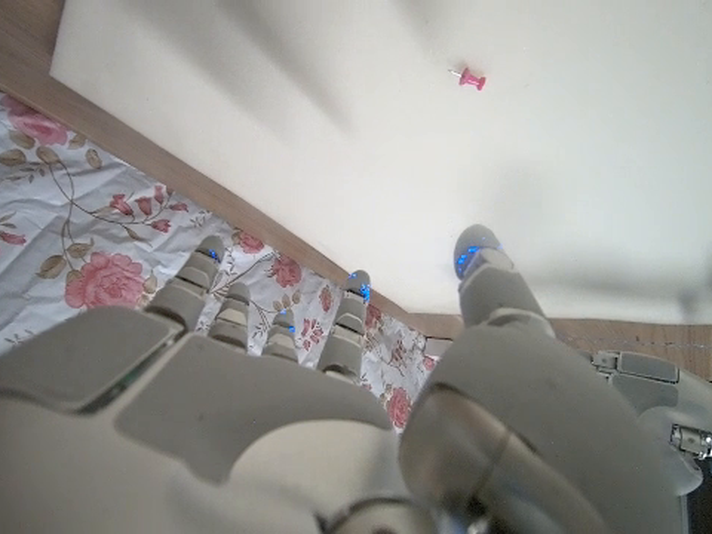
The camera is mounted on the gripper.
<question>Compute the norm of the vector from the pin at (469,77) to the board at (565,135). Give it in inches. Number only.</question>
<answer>3.0</answer>
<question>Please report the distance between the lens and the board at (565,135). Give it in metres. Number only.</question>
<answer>0.229</answer>
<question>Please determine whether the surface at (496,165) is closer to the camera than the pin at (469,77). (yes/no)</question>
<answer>no</answer>
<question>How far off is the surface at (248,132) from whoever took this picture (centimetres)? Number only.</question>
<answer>29.4</answer>
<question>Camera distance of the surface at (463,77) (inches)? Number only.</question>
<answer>8.1</answer>
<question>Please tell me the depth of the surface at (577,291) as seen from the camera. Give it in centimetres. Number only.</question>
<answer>42.2</answer>
